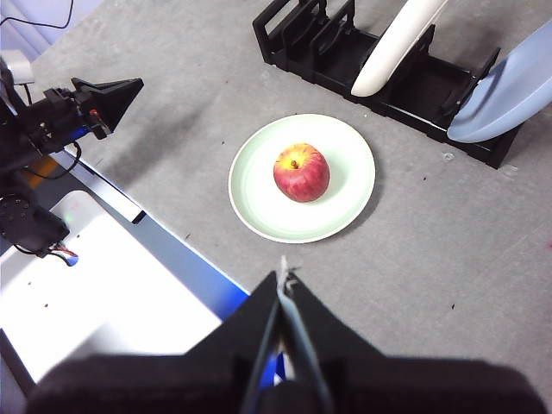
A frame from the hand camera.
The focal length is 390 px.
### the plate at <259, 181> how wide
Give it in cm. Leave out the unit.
20.0

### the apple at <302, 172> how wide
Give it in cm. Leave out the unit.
7.5

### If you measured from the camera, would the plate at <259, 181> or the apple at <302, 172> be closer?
apple

